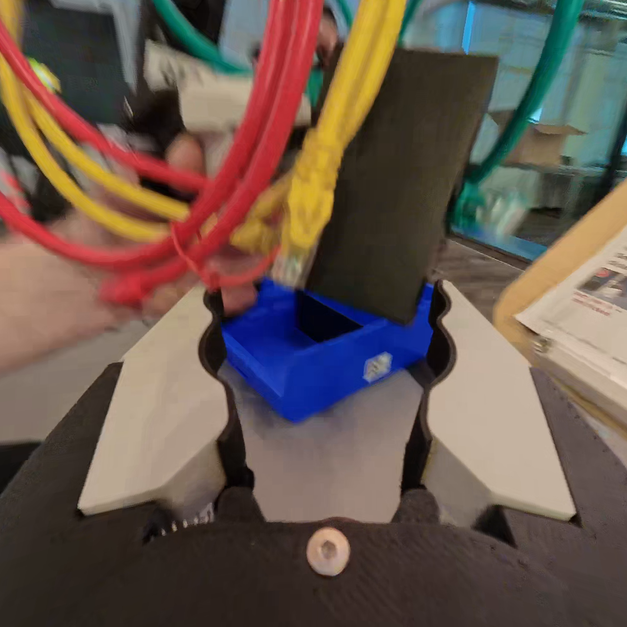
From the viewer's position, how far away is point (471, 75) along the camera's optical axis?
3.88 inches

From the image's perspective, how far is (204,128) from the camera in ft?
0.448

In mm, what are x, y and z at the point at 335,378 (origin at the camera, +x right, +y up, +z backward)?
(27, -76, -407)

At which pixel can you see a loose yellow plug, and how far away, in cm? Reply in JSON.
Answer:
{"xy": [306, 201], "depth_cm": 9.8}

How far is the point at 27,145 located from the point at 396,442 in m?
0.377

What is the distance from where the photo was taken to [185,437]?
2.79 inches

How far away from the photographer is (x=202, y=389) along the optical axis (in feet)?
0.268

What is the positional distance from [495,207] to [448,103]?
146.1cm

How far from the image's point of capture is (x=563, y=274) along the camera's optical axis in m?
0.261

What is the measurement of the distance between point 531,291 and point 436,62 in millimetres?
228

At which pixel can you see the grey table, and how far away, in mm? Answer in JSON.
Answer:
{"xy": [315, 458], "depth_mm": 362}

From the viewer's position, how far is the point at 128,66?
11.681 ft

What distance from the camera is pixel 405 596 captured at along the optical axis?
4.5cm

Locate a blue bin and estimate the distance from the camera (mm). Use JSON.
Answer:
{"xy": [315, 377], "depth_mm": 383}

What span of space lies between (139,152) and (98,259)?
9.3cm

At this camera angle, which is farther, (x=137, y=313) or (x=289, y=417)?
(x=289, y=417)

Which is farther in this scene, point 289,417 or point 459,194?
point 289,417

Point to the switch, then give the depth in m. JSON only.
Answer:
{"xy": [397, 173], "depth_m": 0.110}

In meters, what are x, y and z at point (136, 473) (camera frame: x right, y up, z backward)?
(-0.032, -0.029, -0.065)

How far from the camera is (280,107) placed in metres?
0.082

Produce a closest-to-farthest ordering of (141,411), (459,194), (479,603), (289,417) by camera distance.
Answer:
(479,603) → (141,411) → (459,194) → (289,417)
